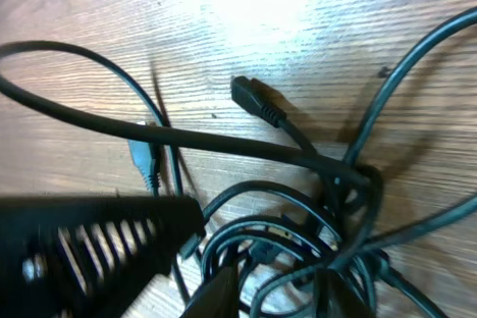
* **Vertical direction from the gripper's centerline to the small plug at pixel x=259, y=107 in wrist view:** Up
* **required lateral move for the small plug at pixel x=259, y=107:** Left
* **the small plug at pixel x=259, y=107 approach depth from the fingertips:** 0.10 meters
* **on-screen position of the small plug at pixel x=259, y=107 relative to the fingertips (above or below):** Above
